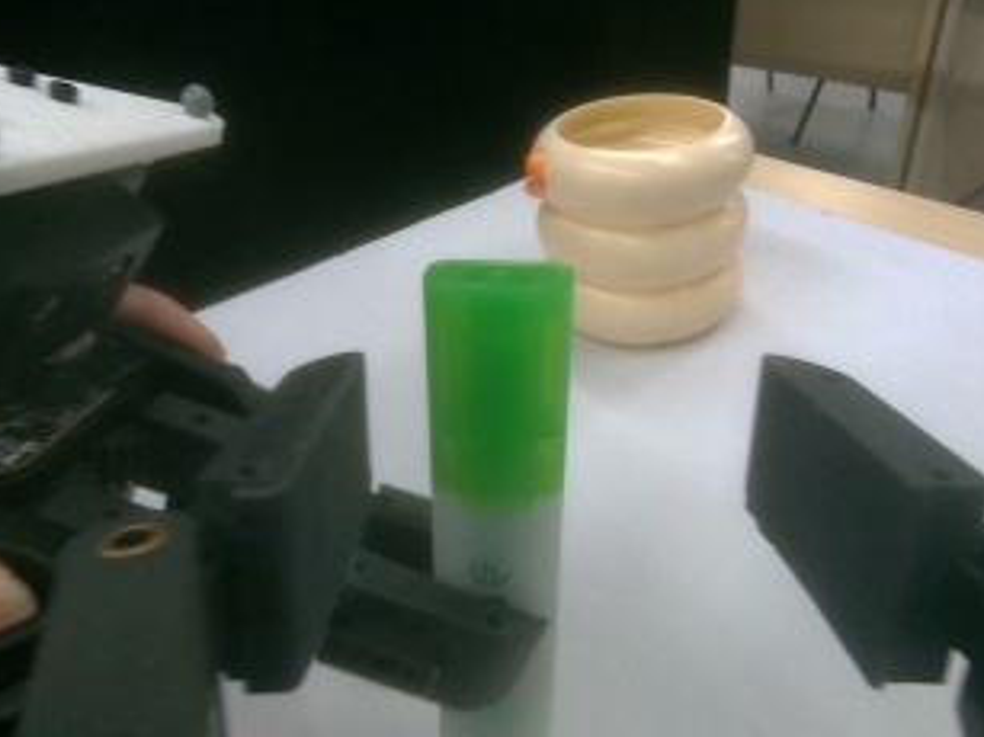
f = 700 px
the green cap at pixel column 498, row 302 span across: 2.3cm
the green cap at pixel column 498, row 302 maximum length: 4.3cm
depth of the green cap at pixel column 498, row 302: 11.1cm
